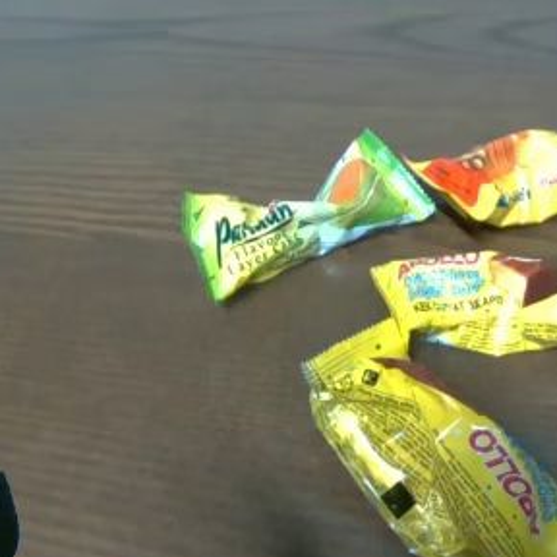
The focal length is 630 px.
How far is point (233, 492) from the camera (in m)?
0.24
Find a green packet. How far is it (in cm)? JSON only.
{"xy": [250, 238], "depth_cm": 28.9}
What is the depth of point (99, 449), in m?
0.25
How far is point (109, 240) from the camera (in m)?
0.34
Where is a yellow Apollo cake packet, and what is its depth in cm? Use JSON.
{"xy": [478, 509], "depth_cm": 19.8}
